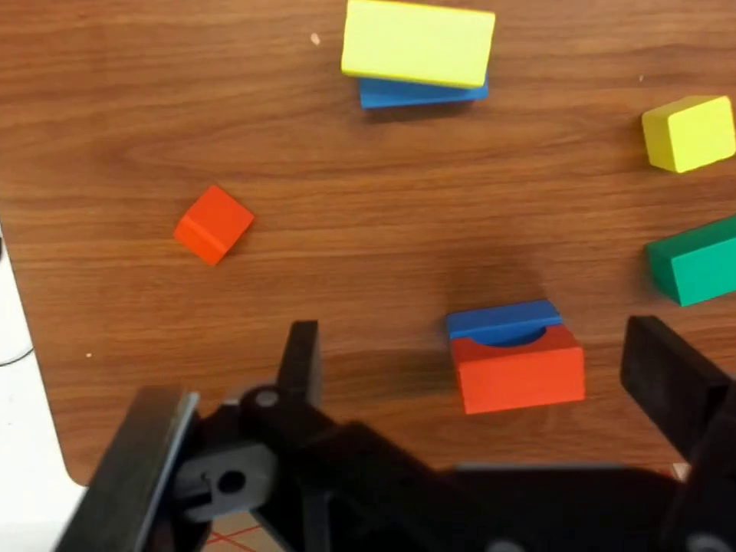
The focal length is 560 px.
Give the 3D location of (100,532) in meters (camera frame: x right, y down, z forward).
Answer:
(-0.038, 0.036, 0.080)

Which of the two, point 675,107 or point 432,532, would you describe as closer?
point 432,532

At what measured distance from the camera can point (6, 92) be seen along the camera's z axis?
11.70 inches

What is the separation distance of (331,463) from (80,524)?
3.7 centimetres

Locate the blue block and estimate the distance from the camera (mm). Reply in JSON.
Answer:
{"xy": [502, 316], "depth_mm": 313}

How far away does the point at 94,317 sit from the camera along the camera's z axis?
0.335 m

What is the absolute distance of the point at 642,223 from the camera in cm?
31.0

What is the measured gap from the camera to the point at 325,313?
334mm

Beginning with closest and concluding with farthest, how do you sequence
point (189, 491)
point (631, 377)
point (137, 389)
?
1. point (189, 491)
2. point (631, 377)
3. point (137, 389)

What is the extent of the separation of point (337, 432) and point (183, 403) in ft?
0.112

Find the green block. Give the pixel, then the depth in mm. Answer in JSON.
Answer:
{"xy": [727, 264], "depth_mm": 287}

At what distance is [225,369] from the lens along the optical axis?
0.347 m

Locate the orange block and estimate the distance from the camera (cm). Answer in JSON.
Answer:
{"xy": [521, 376], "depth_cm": 27.8}

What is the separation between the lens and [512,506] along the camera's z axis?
0.084 meters

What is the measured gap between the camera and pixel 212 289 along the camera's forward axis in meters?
0.330

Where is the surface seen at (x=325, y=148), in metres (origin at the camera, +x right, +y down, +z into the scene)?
(-0.023, -0.069, 0.303)

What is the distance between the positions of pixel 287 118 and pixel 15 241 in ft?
0.558

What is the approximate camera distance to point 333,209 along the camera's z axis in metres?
0.314

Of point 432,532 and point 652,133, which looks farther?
point 652,133

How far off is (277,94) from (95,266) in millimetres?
143
